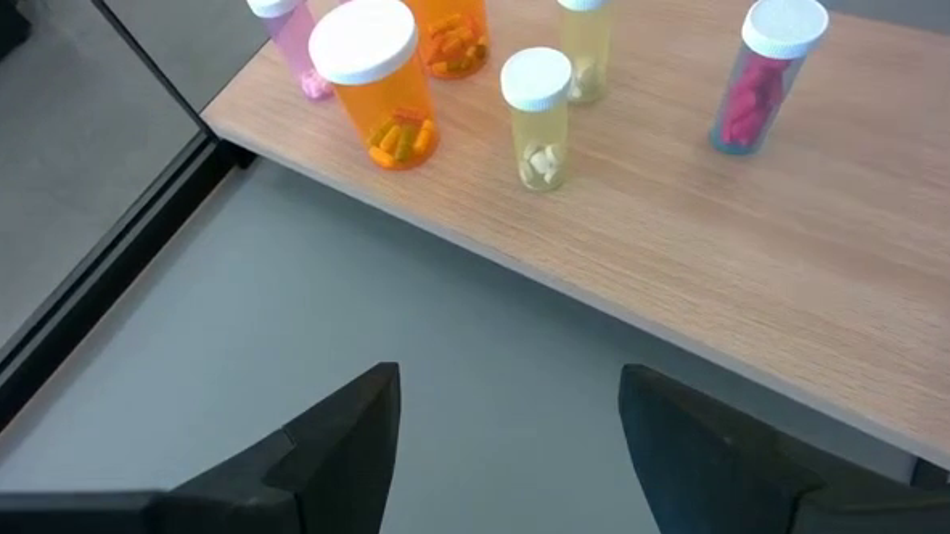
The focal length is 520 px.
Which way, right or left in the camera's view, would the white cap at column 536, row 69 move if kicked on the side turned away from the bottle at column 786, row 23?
right
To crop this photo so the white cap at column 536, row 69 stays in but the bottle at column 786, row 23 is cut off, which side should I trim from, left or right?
right
